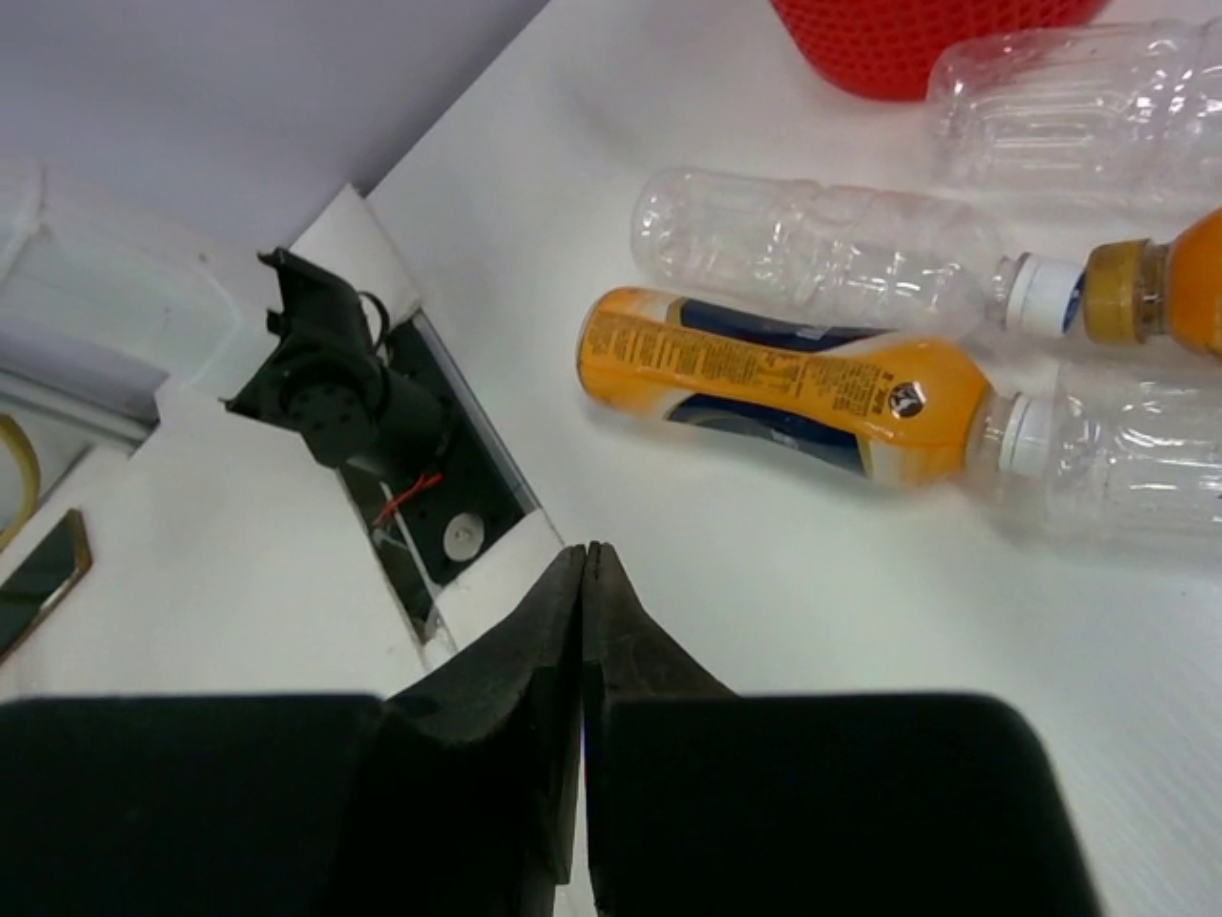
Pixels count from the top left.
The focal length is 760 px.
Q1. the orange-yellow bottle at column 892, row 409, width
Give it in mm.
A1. Something like 52 millimetres.

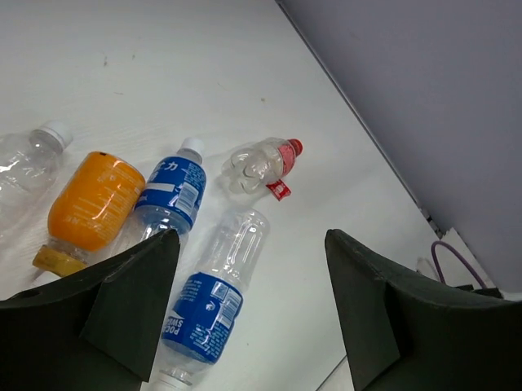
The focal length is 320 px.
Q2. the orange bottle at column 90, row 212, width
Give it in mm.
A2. Something like 60 millimetres.

